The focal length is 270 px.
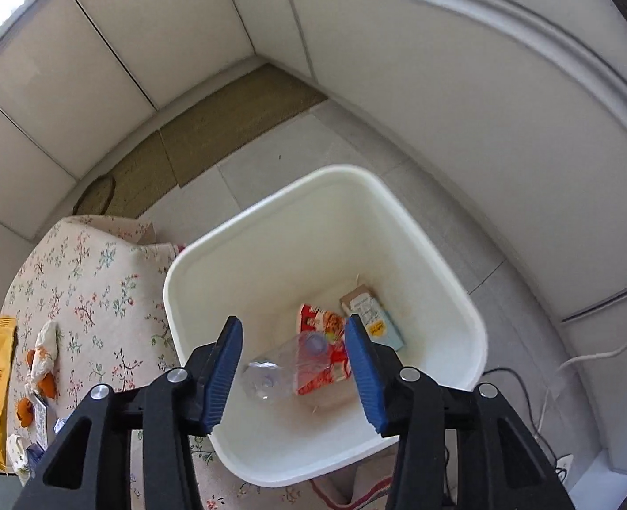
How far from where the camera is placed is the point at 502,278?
0.423 meters

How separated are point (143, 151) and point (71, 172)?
0.308 meters

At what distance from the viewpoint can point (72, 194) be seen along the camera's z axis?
74.5 cm

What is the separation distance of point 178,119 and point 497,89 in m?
0.979

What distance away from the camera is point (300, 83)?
2.476 feet

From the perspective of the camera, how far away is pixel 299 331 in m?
0.425

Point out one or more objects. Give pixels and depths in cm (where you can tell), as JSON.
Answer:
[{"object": "red packet", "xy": [337, 366], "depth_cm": 37.3}, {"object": "clear plastic bottle", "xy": [286, 364]}, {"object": "white bin", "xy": [255, 464], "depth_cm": 16.8}, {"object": "small carton", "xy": [372, 320], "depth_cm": 40.8}]

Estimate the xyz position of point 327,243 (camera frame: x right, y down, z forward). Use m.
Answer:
(0.016, -0.013, 0.320)

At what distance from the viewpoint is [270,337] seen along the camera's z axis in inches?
16.31

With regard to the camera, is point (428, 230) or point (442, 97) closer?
point (442, 97)

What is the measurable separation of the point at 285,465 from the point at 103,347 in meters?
0.227

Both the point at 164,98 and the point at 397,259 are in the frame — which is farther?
the point at 164,98

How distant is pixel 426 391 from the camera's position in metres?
0.067

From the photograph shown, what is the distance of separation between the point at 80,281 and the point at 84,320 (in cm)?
6.7

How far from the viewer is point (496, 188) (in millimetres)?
320

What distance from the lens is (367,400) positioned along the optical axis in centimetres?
8.0

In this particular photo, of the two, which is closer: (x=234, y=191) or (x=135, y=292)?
(x=135, y=292)

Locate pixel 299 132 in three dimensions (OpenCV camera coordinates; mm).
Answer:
(-32, -316, 659)
